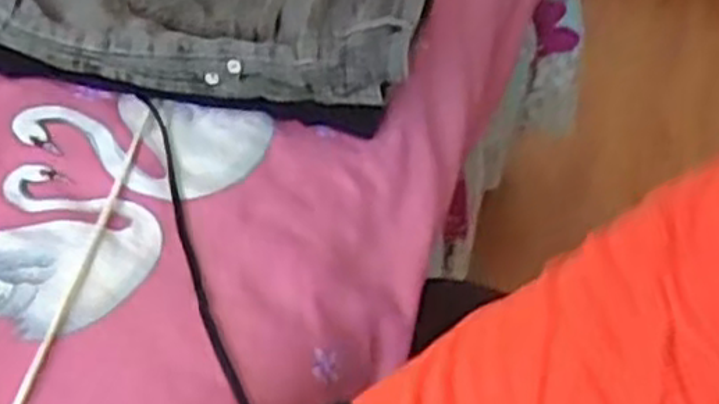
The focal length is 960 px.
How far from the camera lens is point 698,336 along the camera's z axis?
0.352 metres

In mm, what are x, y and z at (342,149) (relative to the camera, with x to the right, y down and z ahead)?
(-14, -40, 738)

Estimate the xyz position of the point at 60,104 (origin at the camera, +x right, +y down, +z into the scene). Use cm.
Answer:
(-21.7, -7.1, 67.6)

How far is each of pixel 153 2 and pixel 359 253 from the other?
0.881 feet

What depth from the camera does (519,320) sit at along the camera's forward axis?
0.381 meters

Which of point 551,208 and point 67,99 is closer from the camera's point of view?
point 67,99

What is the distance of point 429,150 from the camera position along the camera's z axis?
78.2 centimetres

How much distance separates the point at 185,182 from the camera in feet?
2.084

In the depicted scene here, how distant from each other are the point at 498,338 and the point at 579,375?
31 mm

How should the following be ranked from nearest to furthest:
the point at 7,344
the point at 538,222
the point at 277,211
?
the point at 7,344 → the point at 277,211 → the point at 538,222

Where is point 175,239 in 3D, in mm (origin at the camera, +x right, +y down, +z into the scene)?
(-113, 23, 587)

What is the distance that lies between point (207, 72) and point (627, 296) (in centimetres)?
40.6

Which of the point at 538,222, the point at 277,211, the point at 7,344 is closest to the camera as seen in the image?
the point at 7,344

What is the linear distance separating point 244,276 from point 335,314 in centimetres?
7.2

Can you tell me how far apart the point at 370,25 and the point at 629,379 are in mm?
424

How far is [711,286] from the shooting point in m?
0.346

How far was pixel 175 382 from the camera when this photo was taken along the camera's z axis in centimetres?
51.2

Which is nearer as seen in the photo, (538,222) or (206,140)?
(206,140)

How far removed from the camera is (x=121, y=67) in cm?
69.7

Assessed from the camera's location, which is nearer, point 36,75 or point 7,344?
point 7,344

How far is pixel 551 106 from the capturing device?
1.585 m

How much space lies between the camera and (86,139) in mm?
653

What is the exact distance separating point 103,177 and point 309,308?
0.528 feet
